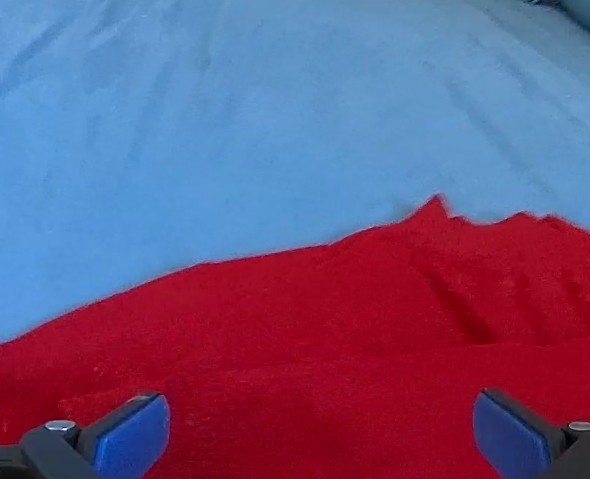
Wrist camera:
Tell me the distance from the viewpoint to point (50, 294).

21.1 cm

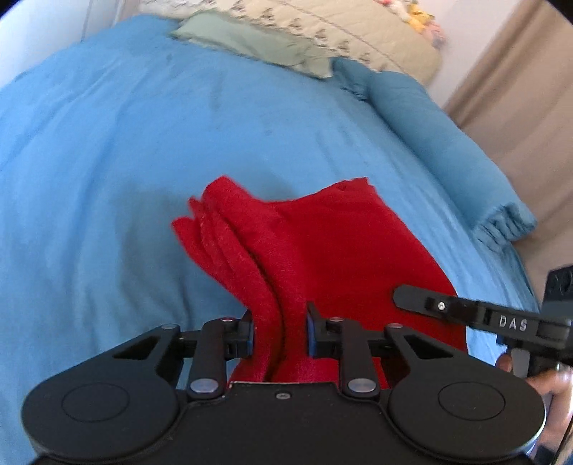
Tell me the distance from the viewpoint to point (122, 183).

25.0 cm

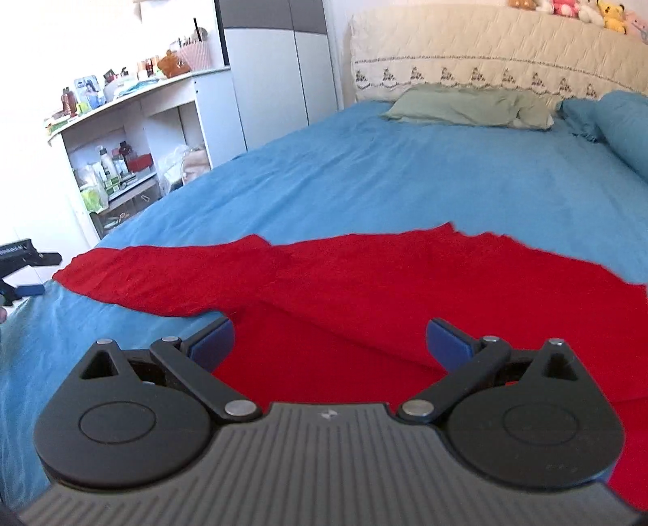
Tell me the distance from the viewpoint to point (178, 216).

53.0 cm

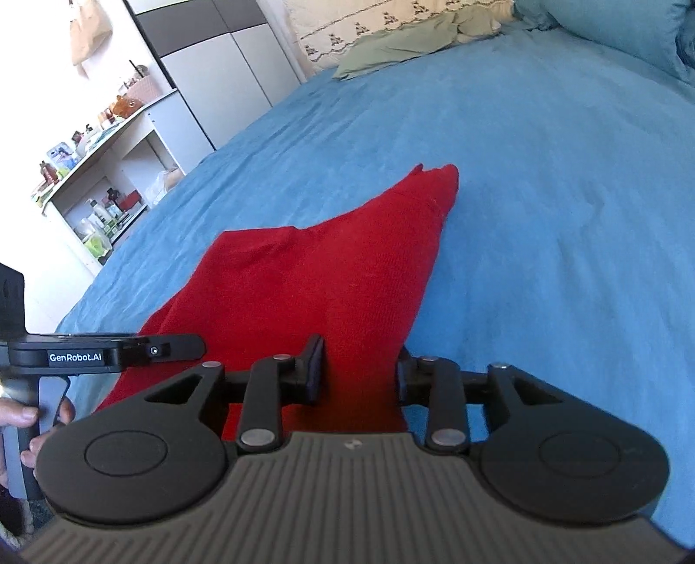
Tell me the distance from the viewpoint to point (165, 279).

36.8 cm

